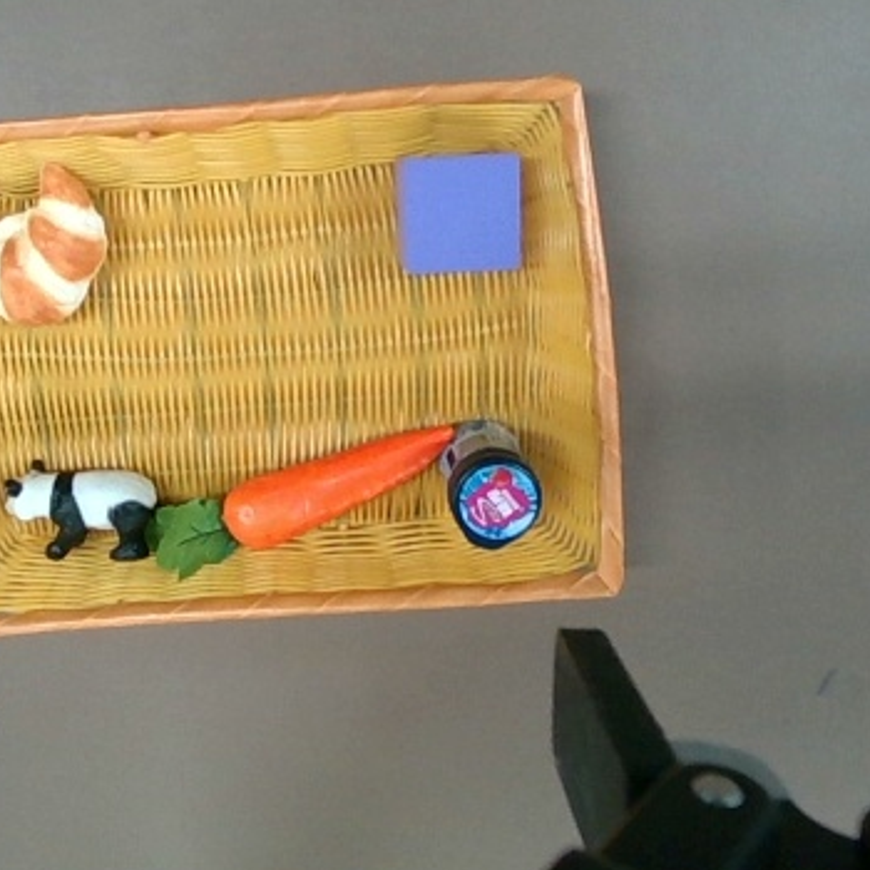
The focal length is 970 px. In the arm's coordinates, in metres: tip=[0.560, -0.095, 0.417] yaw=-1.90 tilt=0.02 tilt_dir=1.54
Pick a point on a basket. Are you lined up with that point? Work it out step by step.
Basket: pixel (254, 334)
Going straight down, the gripper lands at: (329, 360)
Error right in the image ≈ -0.045 m
Error up in the image ≈ 0.016 m
Image right, in the arm's axes = (cos(yaw), sin(yaw)) = (cos(-1.90), sin(-1.90)) = (-0.323, -0.946)
Image up, in the arm's axes = (-sin(yaw), cos(yaw)) = (0.946, -0.323)
Move = error right · image right + error up · image up = -0.045 · (-0.323, -0.946) + 0.016 · (0.946, -0.323) = (0.030, 0.037) m
Goal = tip + move = (0.560, -0.095) + (0.030, 0.037) = (0.590, -0.058) m
Length of the move = √(0.030² + 0.037²) = 0.048 m
Lined up (within 0.02 m)? 0.048 ≥ 0.02, so no
